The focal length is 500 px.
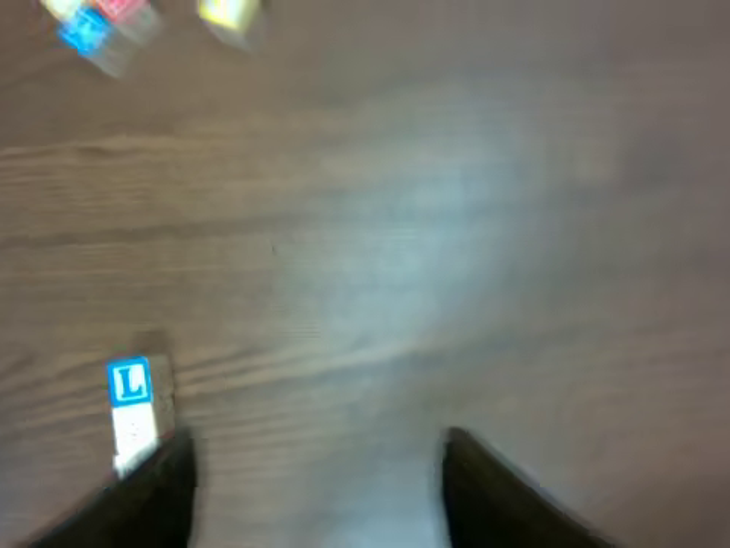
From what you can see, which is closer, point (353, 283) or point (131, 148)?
point (353, 283)

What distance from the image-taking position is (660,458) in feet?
1.012

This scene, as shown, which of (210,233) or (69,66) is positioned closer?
(210,233)

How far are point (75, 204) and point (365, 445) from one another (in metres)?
0.281

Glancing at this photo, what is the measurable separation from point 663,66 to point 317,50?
0.732 feet

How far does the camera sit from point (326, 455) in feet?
1.076

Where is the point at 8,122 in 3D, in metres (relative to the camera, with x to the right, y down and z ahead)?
(-0.290, -0.124, 0.372)

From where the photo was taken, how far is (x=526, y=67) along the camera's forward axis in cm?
33.3

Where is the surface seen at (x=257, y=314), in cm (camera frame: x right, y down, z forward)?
(-7.5, 2.8, 34.0)

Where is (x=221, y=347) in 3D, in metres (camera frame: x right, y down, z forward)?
(-0.102, 0.052, 0.340)

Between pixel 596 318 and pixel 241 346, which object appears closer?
pixel 596 318

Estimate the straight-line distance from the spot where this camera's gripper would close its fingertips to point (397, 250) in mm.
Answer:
246

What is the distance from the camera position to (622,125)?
324 millimetres

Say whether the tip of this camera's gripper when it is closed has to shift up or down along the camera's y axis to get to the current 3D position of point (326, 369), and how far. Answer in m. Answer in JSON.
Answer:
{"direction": "down", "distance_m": 0.030}

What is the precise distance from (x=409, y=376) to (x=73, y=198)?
0.936 feet

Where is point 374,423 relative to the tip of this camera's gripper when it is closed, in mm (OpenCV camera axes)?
(15, 64, 232)

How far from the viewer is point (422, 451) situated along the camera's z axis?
32.2 cm

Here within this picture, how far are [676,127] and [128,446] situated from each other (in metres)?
0.403

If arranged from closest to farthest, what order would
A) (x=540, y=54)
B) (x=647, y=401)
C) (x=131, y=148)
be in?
(x=647, y=401) → (x=540, y=54) → (x=131, y=148)

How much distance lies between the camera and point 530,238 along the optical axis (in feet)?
1.067

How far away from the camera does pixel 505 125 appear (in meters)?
0.332

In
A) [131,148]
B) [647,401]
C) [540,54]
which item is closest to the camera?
[647,401]

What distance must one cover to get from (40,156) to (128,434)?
0.758 ft

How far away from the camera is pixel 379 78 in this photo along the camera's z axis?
0.343 m

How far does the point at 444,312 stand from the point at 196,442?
19.4 centimetres

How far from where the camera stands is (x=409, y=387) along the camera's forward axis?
32.6 centimetres

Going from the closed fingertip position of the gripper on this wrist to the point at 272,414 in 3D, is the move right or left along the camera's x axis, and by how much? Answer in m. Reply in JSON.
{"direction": "left", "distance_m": 0.054}
